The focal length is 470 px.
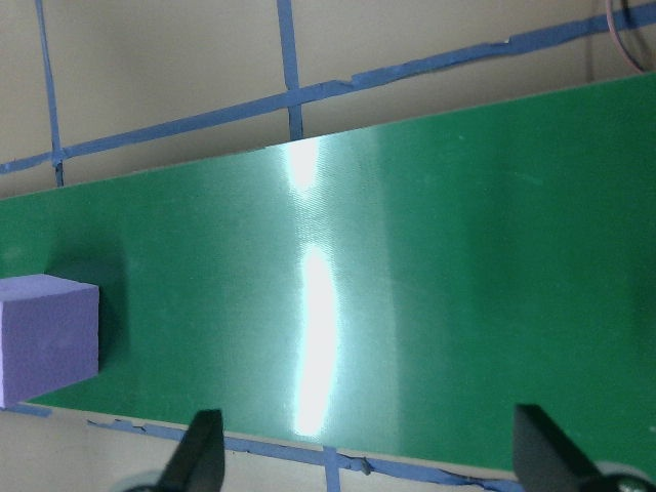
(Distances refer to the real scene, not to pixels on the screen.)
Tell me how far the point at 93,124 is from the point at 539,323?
1.211 feet

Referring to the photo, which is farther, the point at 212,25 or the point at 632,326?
the point at 212,25

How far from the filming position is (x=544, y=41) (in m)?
0.237

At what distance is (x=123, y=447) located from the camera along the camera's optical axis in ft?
1.369

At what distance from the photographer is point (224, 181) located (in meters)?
0.250

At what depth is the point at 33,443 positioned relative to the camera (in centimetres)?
47.9

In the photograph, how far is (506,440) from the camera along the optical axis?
0.649ft

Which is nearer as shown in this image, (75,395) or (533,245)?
(533,245)

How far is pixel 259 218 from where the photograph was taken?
9.58 inches

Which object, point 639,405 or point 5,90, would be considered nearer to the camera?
point 639,405

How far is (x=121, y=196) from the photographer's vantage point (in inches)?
11.22

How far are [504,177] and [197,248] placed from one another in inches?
6.49

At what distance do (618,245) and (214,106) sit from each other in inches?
10.45

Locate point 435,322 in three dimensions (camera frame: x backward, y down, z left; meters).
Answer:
(-0.209, 0.034, -0.045)

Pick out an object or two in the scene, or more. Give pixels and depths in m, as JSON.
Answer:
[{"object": "purple block", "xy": [46, 339], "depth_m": 0.279}]

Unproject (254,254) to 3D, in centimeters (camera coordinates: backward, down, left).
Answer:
(-24.7, 0.5, 4.0)

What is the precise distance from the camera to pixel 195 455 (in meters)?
0.118

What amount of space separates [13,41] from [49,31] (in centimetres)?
5.2
